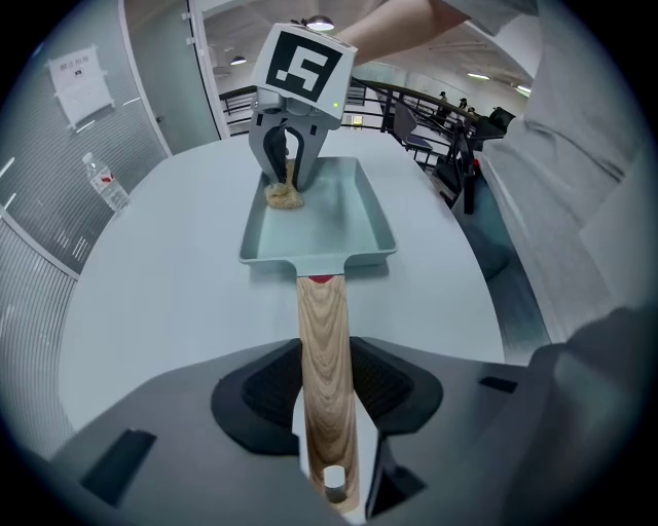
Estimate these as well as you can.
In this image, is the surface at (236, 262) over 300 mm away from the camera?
No
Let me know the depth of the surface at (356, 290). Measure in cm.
15.7 cm
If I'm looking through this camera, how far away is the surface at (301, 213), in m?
0.209 m
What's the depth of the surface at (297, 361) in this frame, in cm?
9.0 cm
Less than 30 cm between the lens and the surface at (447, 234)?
Yes
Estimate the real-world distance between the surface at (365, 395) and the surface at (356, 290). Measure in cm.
9.8 cm
